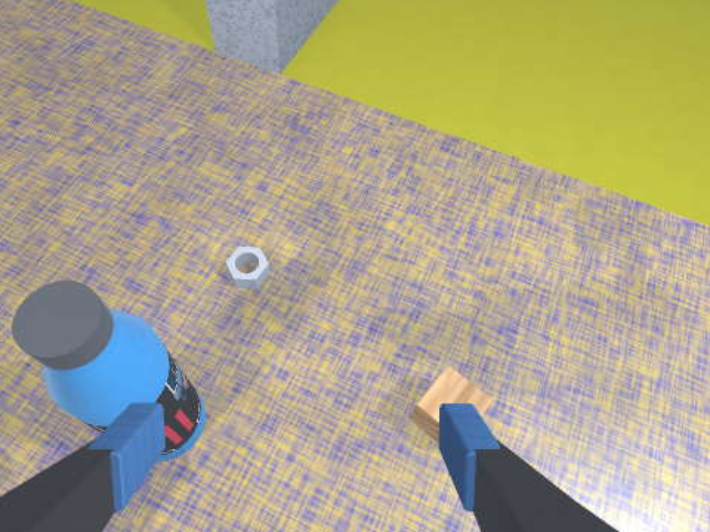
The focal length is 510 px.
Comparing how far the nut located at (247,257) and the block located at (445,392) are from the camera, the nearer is the block.
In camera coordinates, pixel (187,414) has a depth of 26.3 cm.
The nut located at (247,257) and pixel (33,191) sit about 18.0 cm from each other.
